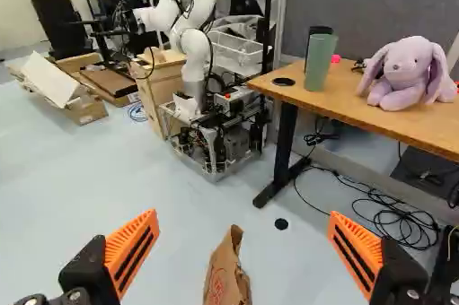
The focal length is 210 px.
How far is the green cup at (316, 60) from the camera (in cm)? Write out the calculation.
Physical size ≈ 7.8 cm
Endpoints: (306, 58), (329, 64)
Size in the image = √((329 - 306)² + (64 - 58)²) = 24 px
Distance from the camera = focal length × physical size / size in the image = 210 × 7.8 / 24 = 68.2 cm
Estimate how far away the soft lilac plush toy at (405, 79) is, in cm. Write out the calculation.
Physical size ≈ 18.2 cm
Endpoints: (399, 40), (409, 105)
Size in the image = √((409 - 399)² + (105 - 40)²) = 66 px
Distance from the camera = focal length × physical size / size in the image = 210 × 18.2 / 66 = 57.9 cm
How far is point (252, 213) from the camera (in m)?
1.21
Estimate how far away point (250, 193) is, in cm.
132.1
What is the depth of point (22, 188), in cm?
134.0
